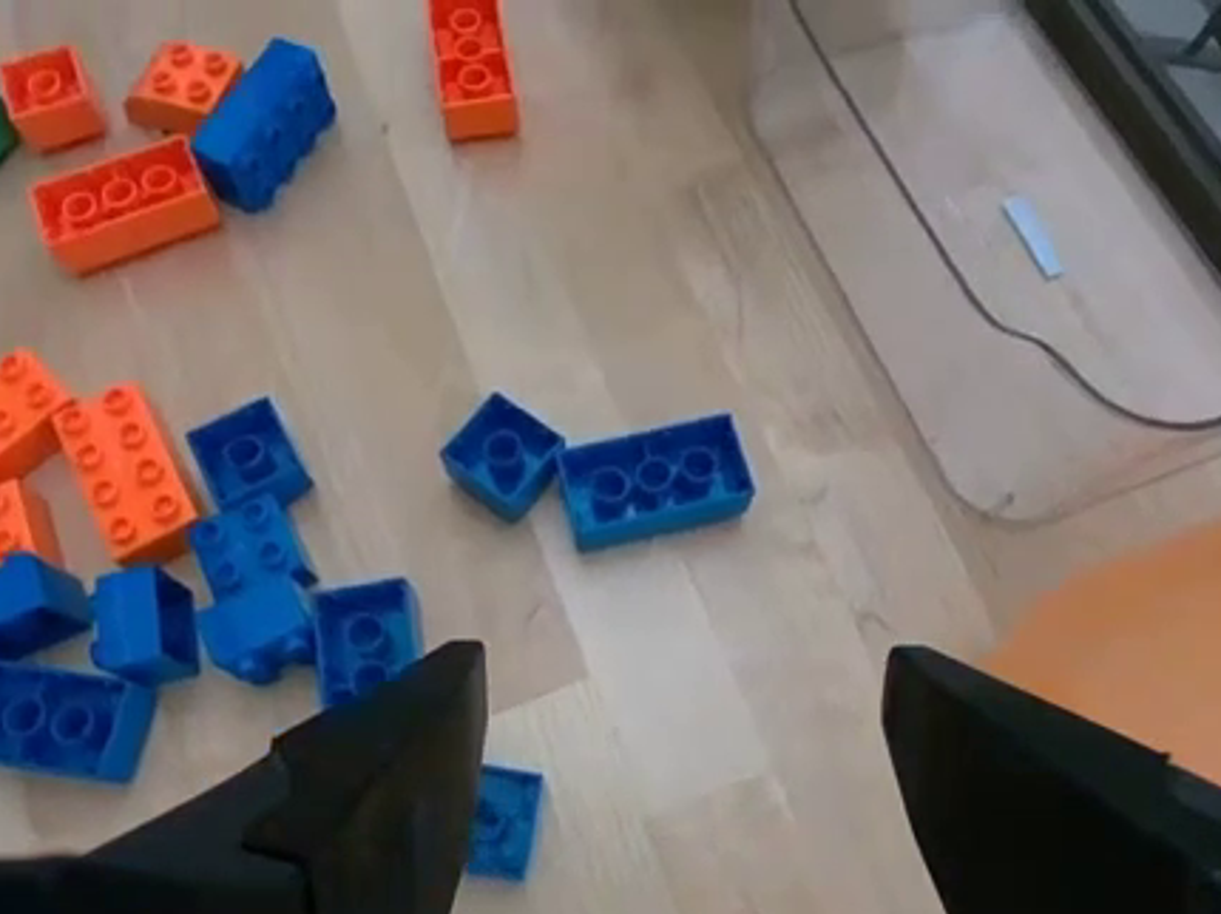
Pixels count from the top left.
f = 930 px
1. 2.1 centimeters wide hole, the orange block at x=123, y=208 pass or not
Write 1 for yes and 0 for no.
0
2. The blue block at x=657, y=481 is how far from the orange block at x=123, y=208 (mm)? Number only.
235
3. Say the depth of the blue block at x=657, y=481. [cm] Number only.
33.0
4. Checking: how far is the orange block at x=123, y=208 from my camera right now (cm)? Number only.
35.9
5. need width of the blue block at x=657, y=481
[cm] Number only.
3.6
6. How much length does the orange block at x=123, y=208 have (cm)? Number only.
6.4
